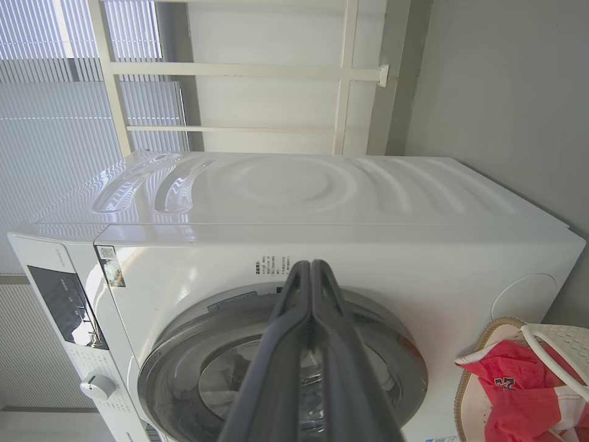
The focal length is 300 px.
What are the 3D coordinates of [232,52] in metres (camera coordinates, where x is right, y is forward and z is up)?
(-0.188, 0.907, 0.511)

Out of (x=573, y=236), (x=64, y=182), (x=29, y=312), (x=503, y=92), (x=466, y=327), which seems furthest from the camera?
(x=29, y=312)

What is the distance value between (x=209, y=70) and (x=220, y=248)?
70.3 centimetres

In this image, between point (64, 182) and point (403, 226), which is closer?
point (403, 226)

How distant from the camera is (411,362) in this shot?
0.414 meters

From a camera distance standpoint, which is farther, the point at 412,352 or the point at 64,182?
the point at 64,182

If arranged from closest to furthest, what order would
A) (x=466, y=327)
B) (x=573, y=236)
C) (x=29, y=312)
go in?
(x=573, y=236) → (x=466, y=327) → (x=29, y=312)

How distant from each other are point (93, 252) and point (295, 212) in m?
0.266

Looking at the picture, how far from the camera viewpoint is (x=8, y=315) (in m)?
1.350

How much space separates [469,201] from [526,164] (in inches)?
4.95

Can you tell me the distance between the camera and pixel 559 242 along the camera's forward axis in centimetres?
36.5

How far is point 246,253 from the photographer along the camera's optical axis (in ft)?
1.245

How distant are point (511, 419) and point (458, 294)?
0.511ft

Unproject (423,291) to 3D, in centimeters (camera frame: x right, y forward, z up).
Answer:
(17.5, 40.2, -9.7)

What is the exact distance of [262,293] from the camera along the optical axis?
394 mm

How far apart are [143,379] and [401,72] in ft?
2.884

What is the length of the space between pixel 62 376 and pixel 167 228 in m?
1.745

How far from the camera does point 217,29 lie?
882 millimetres

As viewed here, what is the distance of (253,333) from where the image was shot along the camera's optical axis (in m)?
0.405

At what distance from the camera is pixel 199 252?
0.378 metres

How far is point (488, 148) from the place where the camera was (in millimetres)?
559

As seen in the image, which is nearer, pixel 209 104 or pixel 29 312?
pixel 209 104

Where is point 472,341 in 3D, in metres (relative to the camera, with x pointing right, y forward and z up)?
(0.276, 0.452, -0.186)
